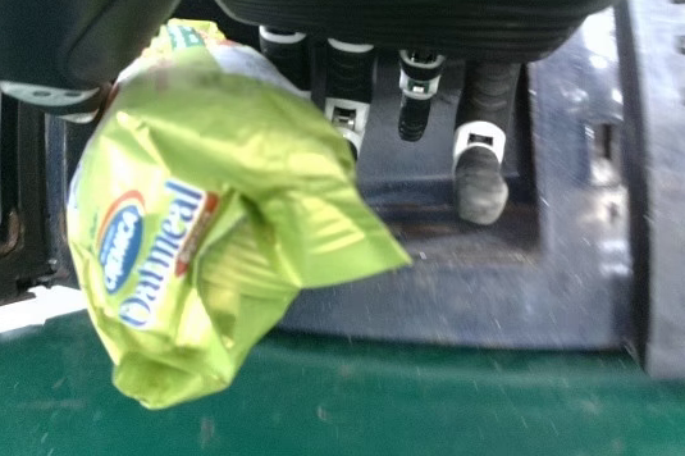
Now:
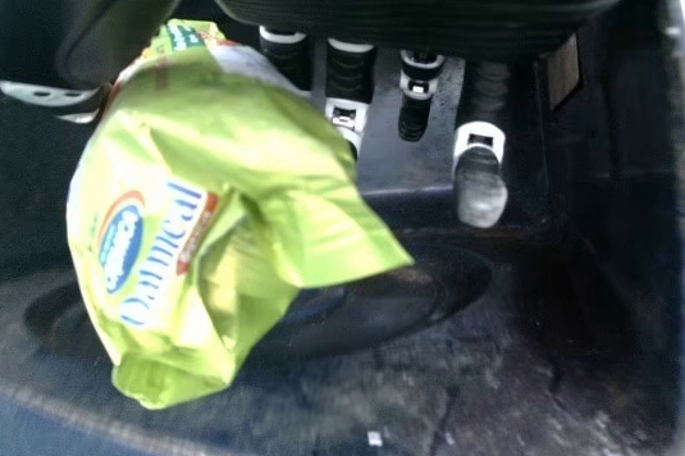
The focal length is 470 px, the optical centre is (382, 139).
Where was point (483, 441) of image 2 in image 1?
[467, 257]
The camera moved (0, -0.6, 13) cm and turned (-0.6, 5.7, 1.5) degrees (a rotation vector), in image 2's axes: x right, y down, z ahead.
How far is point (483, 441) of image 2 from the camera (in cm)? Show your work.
Same point in image 1: (467, 257)
Lens distortion: too large to triangulate
Depth by eye ≈ 7.3 cm
